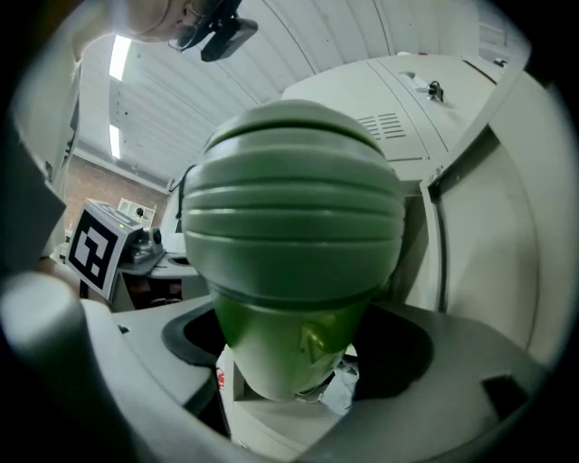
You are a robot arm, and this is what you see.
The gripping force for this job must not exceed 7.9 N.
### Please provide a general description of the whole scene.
A ribbed green object with a translucent lower part fills the centre of a wide-angle view, close to the camera and between the dark pads of a gripper. Pale cabinet-like surfaces stand to the right, and a black-and-white patterned marker is visible to the left. Bright strip lights are fitted to a light panelled ceiling above.

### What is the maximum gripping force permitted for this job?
The maximum permitted gripping force is 7.9 N.

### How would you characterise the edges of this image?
Dark, with strong wide-angle distortion.

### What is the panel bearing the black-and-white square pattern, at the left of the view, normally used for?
A panel with such a pattern is normally used as a visual marker that cameras can detect to determine position and orientation.

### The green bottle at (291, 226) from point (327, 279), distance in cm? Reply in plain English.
Best guess: 2.2cm.

